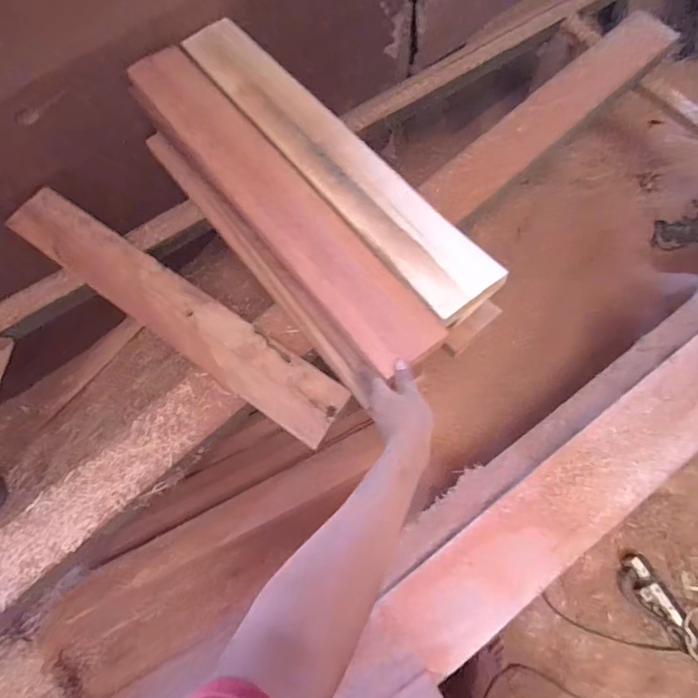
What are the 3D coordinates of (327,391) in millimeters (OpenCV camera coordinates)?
(-36, 72, 739)

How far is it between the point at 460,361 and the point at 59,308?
34.08 inches

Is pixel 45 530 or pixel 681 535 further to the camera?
pixel 681 535

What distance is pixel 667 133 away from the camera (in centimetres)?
122.9

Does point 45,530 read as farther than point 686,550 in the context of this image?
No

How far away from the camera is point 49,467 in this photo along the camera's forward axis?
4.349 ft

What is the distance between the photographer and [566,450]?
69.0 cm

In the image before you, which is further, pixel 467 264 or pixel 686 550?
pixel 686 550

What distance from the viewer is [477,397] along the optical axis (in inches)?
37.90

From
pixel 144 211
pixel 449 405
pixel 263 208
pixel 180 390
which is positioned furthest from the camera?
pixel 144 211

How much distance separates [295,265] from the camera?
643 millimetres

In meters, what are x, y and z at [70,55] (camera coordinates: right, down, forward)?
(-0.539, -0.568, 0.849)

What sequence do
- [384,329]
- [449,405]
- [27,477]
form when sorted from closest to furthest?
[384,329]
[449,405]
[27,477]

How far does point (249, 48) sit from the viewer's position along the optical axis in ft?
2.758

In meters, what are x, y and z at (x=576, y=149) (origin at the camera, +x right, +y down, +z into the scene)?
(0.674, -0.592, 1.301)

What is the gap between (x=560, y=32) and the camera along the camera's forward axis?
1.119 meters

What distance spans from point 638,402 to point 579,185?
0.886 meters

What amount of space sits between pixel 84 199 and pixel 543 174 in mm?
1265

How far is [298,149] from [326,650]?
703 millimetres

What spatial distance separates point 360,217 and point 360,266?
8.9 centimetres

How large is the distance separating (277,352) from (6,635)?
85.1 centimetres

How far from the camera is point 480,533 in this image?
65.7 centimetres

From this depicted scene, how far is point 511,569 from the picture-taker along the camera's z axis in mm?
622
